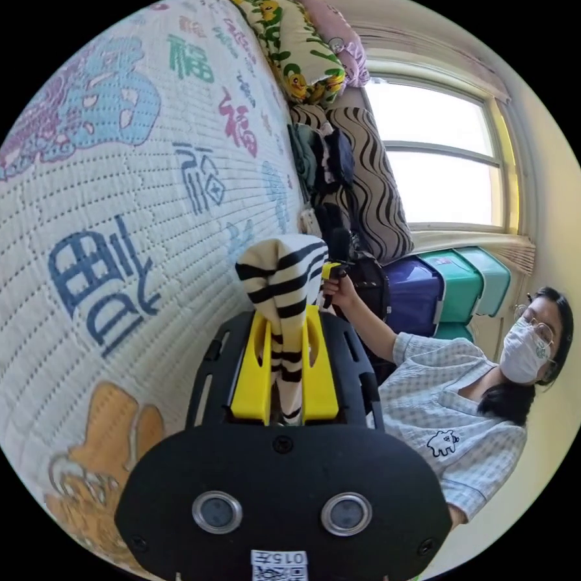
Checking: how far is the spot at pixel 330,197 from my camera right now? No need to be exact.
0.93 m

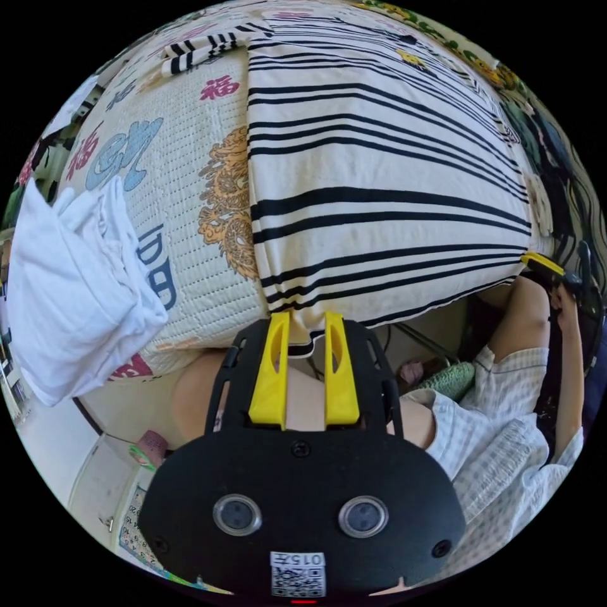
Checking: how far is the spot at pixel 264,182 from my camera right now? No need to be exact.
0.12 m

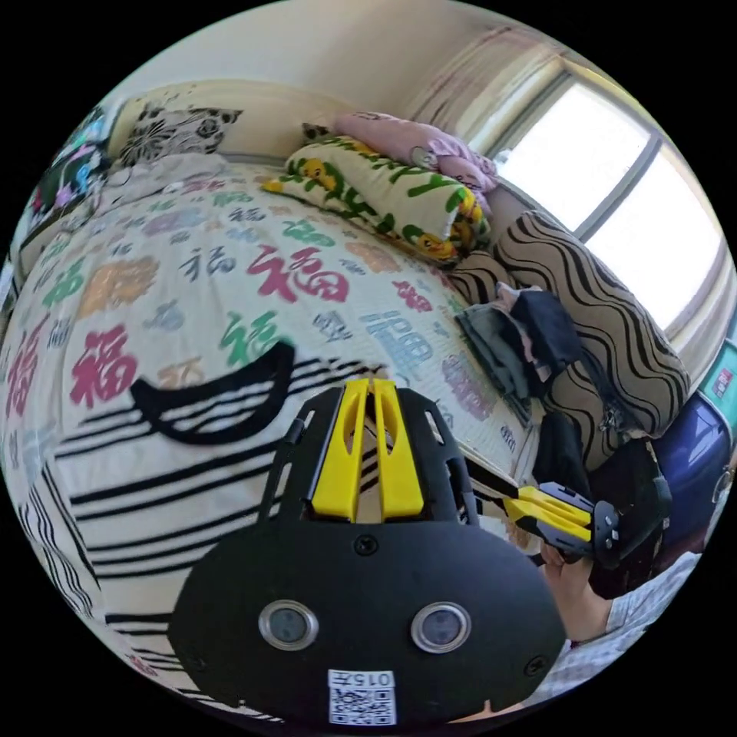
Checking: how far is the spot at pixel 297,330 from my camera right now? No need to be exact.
0.31 m

